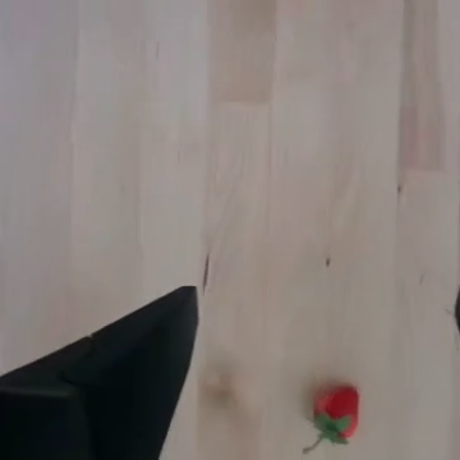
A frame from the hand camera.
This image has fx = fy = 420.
Q1. Should the jaws be shifted right to match up with the small strawberry near (335,412)? Yes or no?
A1. Yes

